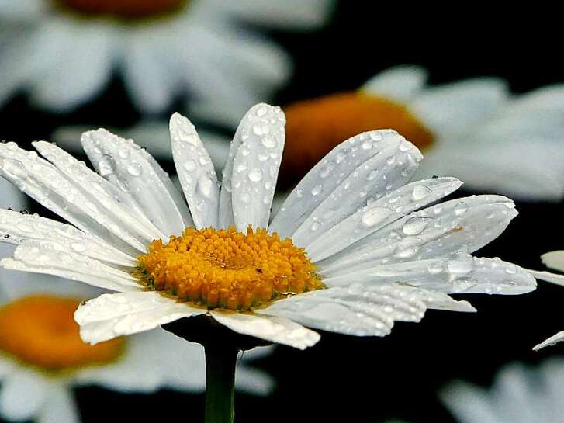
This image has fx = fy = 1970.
**Question:** I need the actual distance from the white petal with water droplets @ (379, 215) to the yellow disc floret @ (229, 268), not the on-screen one. [millimeters]
**Answer:** 19 millimeters.

**Question:** What is the true 3D distance from the white petal @ (27, 231) to pixel (366, 193)?
(a) 25 millimeters
(b) 46 millimeters
**Answer:** b

**Question:** what depth is the yellow disc floret @ (229, 268) at
(a) 406 millimeters
(b) 219 millimeters
**Answer:** b

